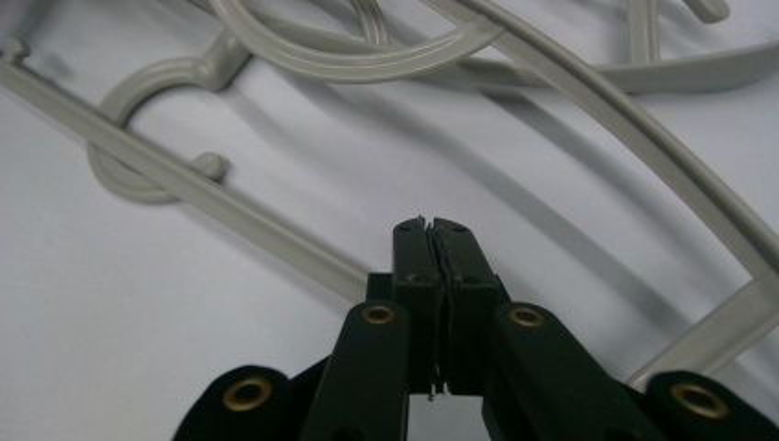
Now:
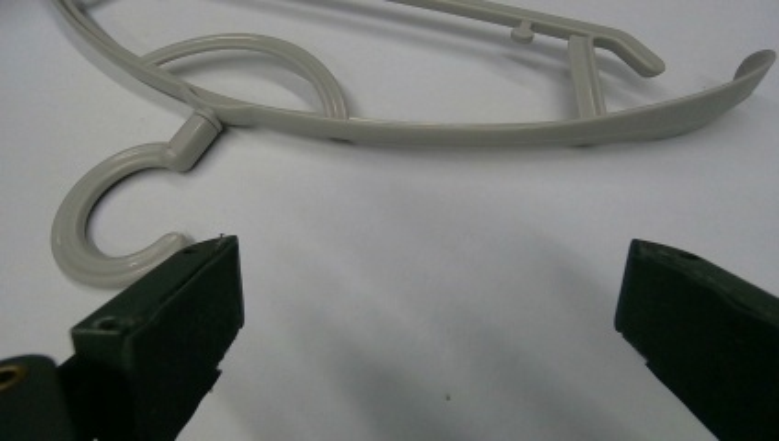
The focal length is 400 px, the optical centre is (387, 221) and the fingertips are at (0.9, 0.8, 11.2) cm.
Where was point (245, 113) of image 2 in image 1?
[280, 32]
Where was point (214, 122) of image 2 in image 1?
[244, 41]
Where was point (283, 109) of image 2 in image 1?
[316, 29]
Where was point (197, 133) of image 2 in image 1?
[229, 51]
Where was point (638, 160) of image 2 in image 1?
[684, 113]
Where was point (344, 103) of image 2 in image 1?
[385, 29]
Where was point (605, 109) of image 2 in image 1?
[659, 56]
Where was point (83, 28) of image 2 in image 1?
out of view
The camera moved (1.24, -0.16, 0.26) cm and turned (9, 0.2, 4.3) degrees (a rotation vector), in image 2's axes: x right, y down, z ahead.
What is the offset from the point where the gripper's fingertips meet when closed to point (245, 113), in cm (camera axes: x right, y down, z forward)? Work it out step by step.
Same point in image 1: (280, 32)
Lens distortion: small
Without the rotation = (280, 32) rotated by (-9, -0.2, -4.3) degrees = (274, 112)
Disparity in x = 274 - 245 = 29 px
Pixels from centre = 274 - 387 = -113 px
Depth = (focal length * move right - pixels from centre * move ahead) / disparity = (400 * 1.24 - (-113) * 0.26) / 29 = (496 - (-29.38)) / 29 = 525.38 / 29 = 18.1 cm
Right of the camera = (x - centre x) * depth / focal length = (245 - 387) * 18.1 / 400 = -6.4 cm
Down from the camera = (y - centre y) * depth / focal length = (113 - 221) * 18.1 / 400 = -4.9 cm
Offset = (right, down, depth) - fingertips = (-6.4, -4.9, 18.1) - (0.9, 0.8, 11.2) = (-7.3, -5.7, 6.9) cm
Between the fingers? no
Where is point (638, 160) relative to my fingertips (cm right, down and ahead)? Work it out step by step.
Same point in image 1: (684, 113)
Lens distortion: small
Without the rotation = (684, 113) rotated by (-9, -0.2, -4.3) degrees = (666, 157)
Disparity in x = 666 - 638 = 28 px
Pixels from centre = 666 - 387 = 279 px
Depth = (focal length * move right - pixels from centre * move ahead) / disparity = (400 * 1.24 - 279 * 0.26) / 28 = (496 - 72.54) / 28 = 423.46 / 28 = 15.1 cm
Right of the camera = (x - centre x) * depth / focal length = (638 - 387) * 15.1 / 400 = 9.5 cm
Down from the camera = (y - centre y) * depth / focal length = (160 - 221) * 15.1 / 400 = -2.3 cm
Offset = (right, down, depth) - fingertips = (9.5, -2.3, 15.1) - (0.9, 0.8, 11.2) = (8.6, -3.1, 3.9) cm
Between the fingers? no
